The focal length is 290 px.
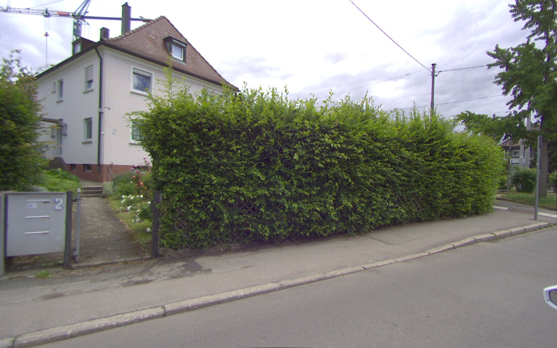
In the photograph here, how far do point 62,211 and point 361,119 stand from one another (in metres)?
6.51

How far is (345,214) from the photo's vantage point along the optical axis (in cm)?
709

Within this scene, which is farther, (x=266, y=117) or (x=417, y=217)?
(x=417, y=217)

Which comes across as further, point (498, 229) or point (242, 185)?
point (498, 229)

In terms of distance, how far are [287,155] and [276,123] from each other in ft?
2.35

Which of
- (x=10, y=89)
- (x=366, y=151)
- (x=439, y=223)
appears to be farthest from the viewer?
(x=439, y=223)

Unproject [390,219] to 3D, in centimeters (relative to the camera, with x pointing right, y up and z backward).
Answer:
(313, -119, -816)

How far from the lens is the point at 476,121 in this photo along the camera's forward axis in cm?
1936

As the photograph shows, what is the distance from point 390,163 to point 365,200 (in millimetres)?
1285

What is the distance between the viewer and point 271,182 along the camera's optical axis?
610 cm

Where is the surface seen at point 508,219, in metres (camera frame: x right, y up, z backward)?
(7.21, -1.32, -9.02)

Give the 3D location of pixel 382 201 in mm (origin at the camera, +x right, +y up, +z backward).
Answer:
(2781, -668, -7771)

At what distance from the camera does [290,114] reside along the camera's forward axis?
6.47m

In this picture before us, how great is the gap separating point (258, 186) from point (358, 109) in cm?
364

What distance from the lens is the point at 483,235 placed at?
7056 mm

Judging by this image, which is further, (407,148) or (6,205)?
(407,148)

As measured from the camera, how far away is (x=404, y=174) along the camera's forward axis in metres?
8.22

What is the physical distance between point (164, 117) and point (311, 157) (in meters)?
3.23

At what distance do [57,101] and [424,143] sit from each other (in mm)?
22252

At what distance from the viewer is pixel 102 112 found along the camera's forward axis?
15175 millimetres

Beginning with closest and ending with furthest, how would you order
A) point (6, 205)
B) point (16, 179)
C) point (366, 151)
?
point (6, 205) < point (16, 179) < point (366, 151)

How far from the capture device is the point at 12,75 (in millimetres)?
4712

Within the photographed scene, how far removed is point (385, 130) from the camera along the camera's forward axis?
26.4 ft
